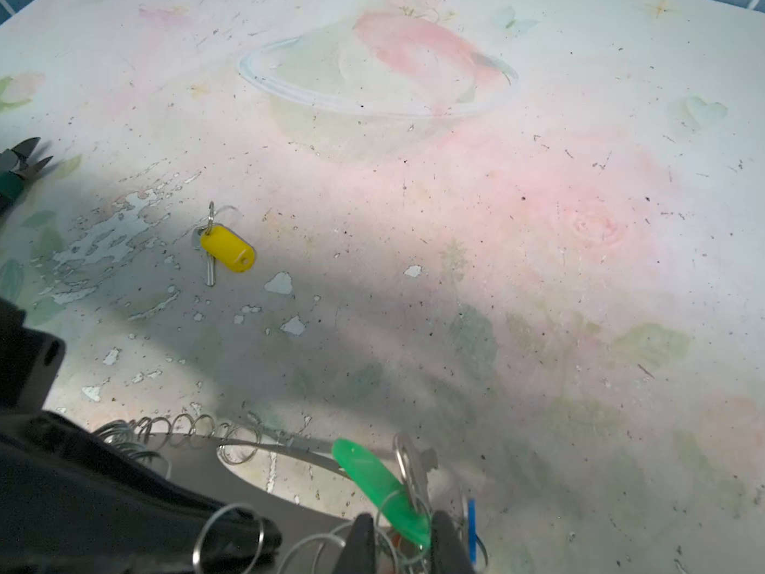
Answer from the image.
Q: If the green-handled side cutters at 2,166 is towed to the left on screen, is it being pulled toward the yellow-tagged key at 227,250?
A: no
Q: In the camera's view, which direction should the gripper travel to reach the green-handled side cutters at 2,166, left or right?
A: left
